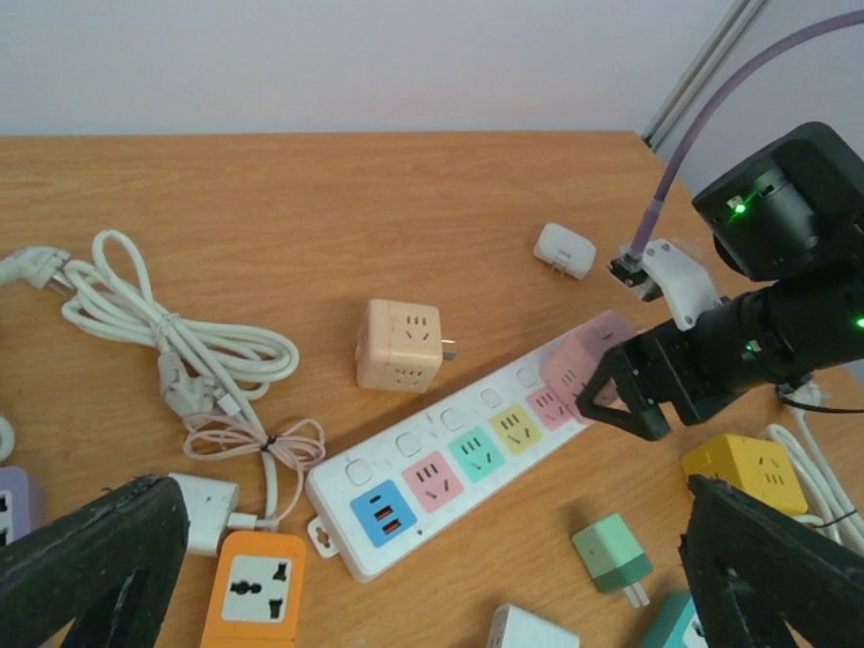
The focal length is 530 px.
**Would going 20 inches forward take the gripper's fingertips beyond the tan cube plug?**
yes

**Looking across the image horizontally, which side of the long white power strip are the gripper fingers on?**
right

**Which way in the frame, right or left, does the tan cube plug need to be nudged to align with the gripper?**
right

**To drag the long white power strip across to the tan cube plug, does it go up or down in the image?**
up

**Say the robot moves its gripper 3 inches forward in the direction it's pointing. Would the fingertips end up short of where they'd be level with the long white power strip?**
yes

